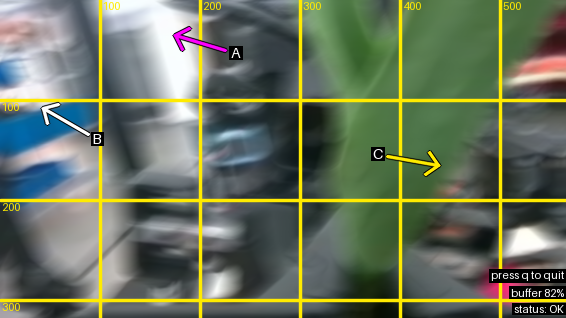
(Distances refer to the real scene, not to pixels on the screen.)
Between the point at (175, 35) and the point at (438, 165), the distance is 5417 mm.
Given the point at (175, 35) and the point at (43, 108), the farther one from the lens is the point at (175, 35).
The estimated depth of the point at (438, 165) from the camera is 59 mm.
